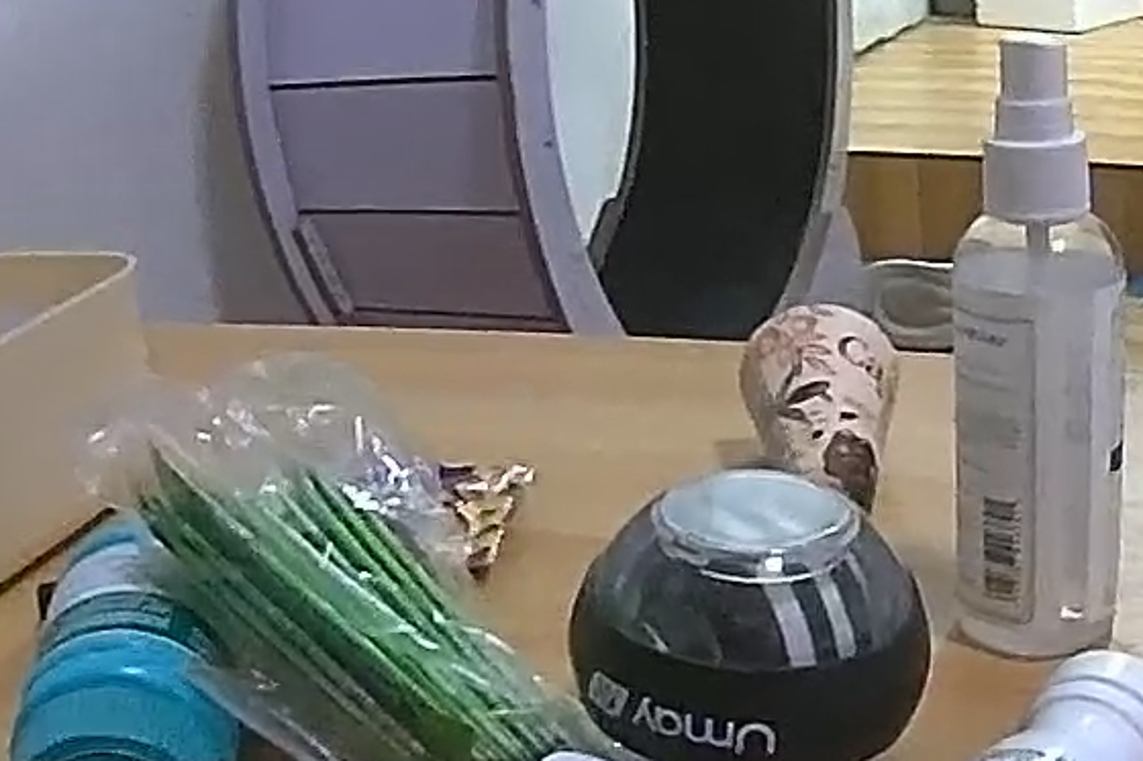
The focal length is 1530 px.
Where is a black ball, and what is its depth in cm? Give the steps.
Position in the image: (754, 653)
Opposite edges: (588, 570), (924, 691)
Span in the image = √((924 − 588)² + (691 − 570)²) = 357 px
True span ≈ 6.9 cm
Depth = focal length × true span ÷ span in the image = 1530 × 6.9 ÷ 357 = 29.6 cm
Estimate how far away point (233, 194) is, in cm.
141.9
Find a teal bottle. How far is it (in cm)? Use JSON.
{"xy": [101, 715], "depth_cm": 27.3}
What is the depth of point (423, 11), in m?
1.151
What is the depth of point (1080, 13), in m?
3.064
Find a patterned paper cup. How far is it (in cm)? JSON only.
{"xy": [825, 398], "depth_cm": 40.8}
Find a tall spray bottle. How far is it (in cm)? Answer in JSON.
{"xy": [1039, 398], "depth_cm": 31.4}
